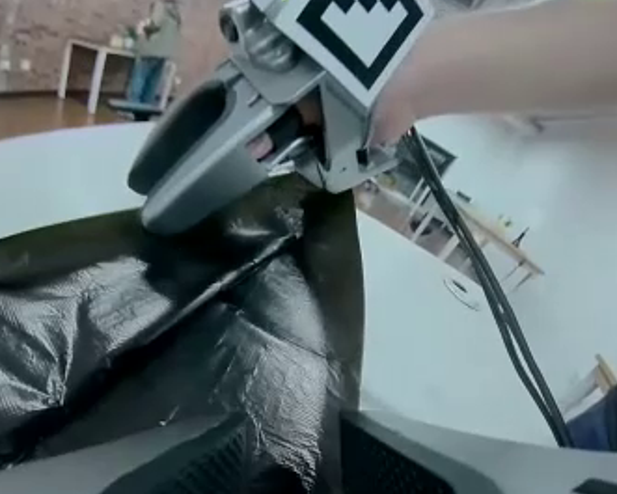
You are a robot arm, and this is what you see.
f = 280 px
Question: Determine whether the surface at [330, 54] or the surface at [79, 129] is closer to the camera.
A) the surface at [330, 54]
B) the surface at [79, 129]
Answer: A)

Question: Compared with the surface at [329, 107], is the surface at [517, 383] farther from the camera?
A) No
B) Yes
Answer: B)

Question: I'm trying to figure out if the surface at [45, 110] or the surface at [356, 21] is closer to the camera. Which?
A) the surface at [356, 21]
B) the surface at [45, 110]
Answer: A)

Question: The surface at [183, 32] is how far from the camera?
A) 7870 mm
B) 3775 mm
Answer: B)

